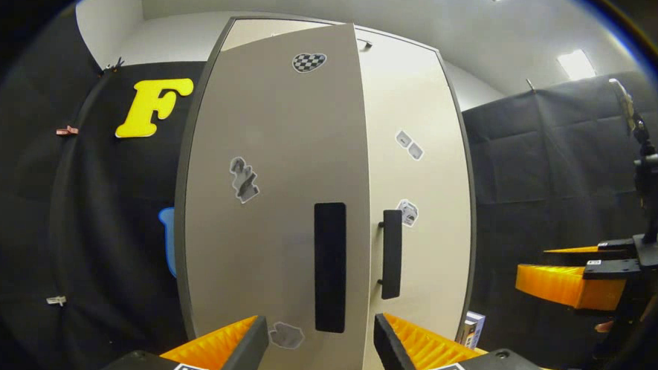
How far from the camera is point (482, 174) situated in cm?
110.2

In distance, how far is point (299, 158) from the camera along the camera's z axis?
0.23 metres

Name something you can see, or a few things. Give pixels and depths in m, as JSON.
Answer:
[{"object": "small box", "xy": [473, 325], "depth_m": 0.456}]

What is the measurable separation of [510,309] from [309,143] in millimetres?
1299

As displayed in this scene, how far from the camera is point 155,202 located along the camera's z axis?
0.66 meters

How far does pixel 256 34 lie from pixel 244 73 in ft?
0.71

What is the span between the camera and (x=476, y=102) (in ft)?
5.53

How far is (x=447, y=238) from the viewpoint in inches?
13.79

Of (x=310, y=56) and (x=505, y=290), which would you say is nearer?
(x=310, y=56)

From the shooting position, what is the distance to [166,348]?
1.751ft

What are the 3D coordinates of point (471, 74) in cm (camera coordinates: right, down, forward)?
(138.0, -126.7, 179.3)

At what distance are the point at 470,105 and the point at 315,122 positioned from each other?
6.488ft

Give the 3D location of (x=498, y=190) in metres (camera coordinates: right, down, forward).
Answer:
(0.877, 0.008, 1.007)

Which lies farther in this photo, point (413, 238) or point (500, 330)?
point (500, 330)

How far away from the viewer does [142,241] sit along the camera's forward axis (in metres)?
0.61

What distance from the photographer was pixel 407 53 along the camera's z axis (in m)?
0.47

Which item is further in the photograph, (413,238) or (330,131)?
(413,238)

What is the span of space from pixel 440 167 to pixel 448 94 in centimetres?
23.2
